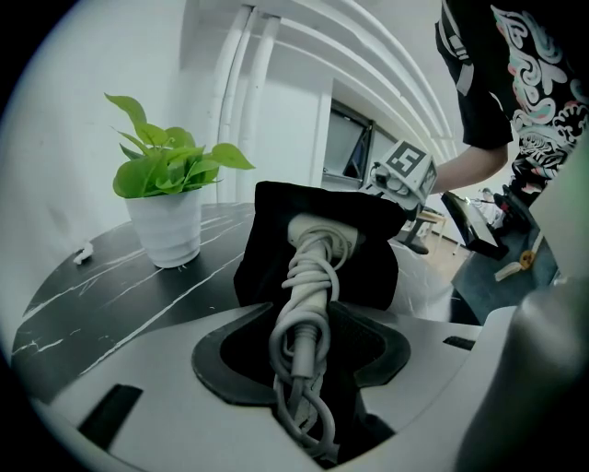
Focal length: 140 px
[INFO] Euclidean the hair dryer near (311, 276)–the white pot near (167, 230): 16.5 centimeters.
[INFO] camera range to the white pot near (167, 230): 12.6 centimeters.
[INFO] depth to the spot at (371, 322): 6.0 centimeters.
[INFO] estimated depth of the spot at (250, 188): 75.0 centimeters.
[INFO] farther from camera (the hair dryer near (311, 276) vs the spot at (309, 182)): The spot at (309, 182).
[INFO] farther object (the spot at (363, 124) | the spot at (251, 129)): The spot at (363, 124).
[INFO] viewer distance to the spot at (247, 196): 74.0 centimeters.
